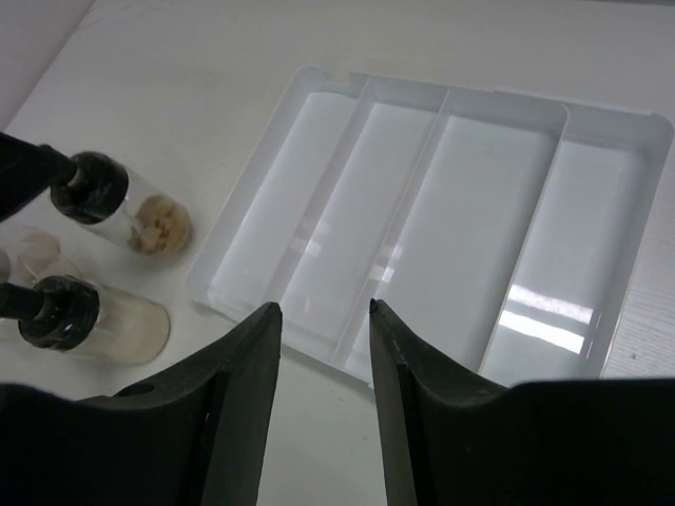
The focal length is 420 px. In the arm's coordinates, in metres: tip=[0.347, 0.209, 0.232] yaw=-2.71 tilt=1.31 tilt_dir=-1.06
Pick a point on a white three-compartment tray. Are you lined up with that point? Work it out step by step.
White three-compartment tray: at (486, 211)
Going straight down, the gripper lands at: (406, 383)
Offset right in the image ≈ 0.079 m
Offset up in the image ≈ 0.134 m
Image right, in the arm's axes = (cos(yaw), sin(yaw)) = (cos(-2.71), sin(-2.71)) = (-0.908, -0.418)
Image up, in the arm's axes = (-sin(yaw), cos(yaw)) = (0.418, -0.908)
Move = offset right * image right + offset up * image up = 0.079 * (-0.908, -0.418) + 0.134 * (0.418, -0.908) = (-0.016, -0.155) m
New position = tip + move = (0.347, 0.209) + (-0.016, -0.155) = (0.331, 0.054) m
Length of the move = sqrt((-0.016)^2 + (-0.155)^2) = 0.156 m
Lined up (within 0.02 m)? 0.156 >= 0.02, so no
